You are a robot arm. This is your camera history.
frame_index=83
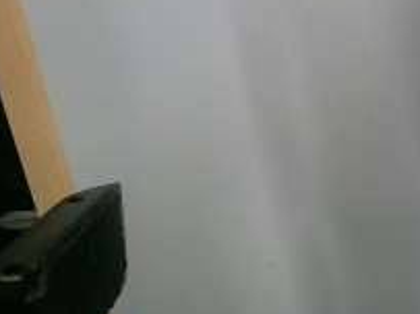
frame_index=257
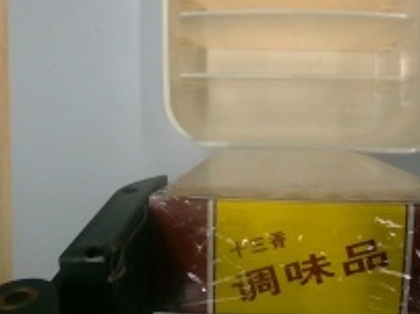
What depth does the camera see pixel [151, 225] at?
8.6 centimeters
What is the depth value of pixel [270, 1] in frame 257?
25.3 centimeters
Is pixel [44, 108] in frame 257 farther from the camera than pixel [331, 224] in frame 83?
Yes
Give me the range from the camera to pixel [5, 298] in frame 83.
6.4 centimeters
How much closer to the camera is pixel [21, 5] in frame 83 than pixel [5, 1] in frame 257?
12.2 centimeters
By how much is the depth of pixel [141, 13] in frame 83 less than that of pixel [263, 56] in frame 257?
10.0 centimeters
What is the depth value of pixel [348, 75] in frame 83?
18.2 centimeters
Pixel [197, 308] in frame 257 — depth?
8.5 centimeters
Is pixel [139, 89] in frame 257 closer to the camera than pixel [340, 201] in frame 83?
No
